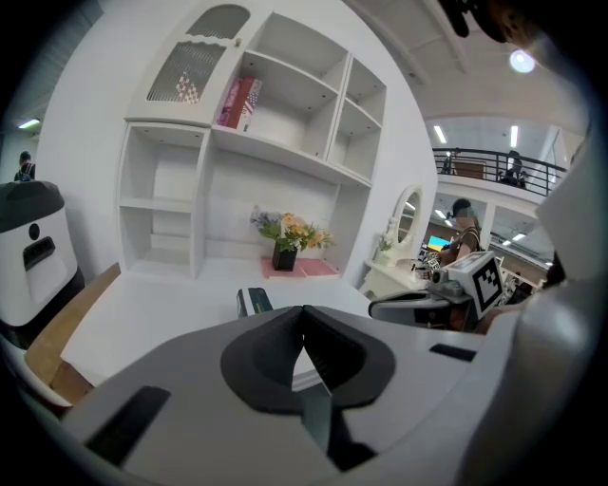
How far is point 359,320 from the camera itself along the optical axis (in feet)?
0.25

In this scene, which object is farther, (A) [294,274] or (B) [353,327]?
(A) [294,274]

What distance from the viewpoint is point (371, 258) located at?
4.190 feet

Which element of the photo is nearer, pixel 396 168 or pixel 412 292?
pixel 412 292

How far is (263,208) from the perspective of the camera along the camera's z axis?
706 mm

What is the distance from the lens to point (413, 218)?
4.798ft

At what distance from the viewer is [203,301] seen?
1.213ft

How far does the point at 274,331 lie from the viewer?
0.07 meters

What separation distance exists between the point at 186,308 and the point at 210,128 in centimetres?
52.4

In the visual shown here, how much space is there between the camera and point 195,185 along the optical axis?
0.35 metres

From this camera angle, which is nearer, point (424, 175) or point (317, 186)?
point (317, 186)

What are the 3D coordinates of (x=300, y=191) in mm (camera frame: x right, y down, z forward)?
(-5, -268, 762)

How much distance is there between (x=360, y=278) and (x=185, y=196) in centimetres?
144.1

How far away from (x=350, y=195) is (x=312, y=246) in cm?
43.1

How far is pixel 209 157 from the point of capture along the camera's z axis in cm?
40.4

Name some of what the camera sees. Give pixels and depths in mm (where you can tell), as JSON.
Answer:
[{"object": "white shelf", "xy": [275, 146], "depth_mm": 423}, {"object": "red box", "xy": [240, 102]}]

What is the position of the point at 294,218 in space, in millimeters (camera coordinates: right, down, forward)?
(-27, -77, 516)

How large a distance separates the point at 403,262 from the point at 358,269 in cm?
53.1
